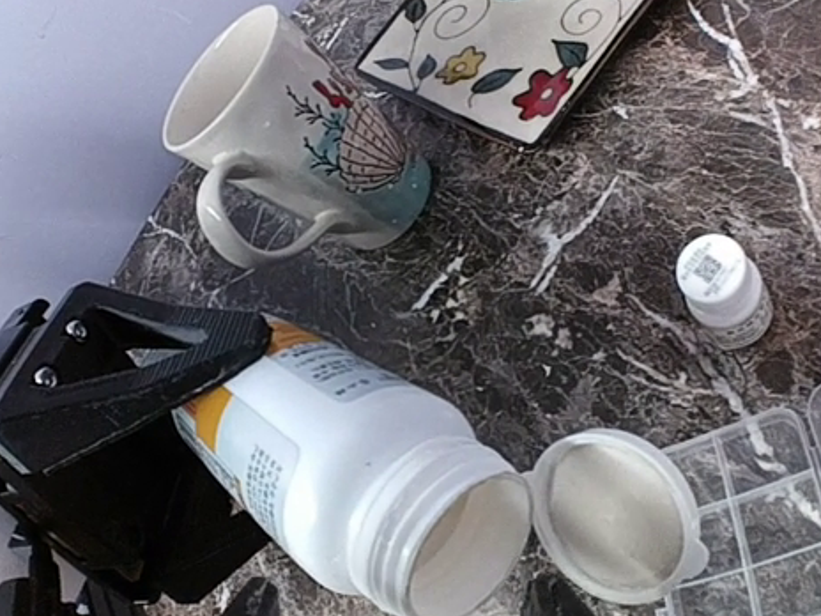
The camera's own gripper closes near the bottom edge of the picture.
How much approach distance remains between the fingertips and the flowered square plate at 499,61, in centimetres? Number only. 32.1
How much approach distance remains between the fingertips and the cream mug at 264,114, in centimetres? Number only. 21.6
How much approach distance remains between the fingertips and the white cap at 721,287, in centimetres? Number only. 10.3
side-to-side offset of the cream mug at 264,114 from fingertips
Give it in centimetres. left by 6.5
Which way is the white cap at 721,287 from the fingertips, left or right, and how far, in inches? right by 4.1
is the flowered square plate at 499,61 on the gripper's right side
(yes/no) Yes
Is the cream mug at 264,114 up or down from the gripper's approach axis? up
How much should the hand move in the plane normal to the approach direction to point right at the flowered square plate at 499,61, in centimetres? right by 5.8 / up by 6.7
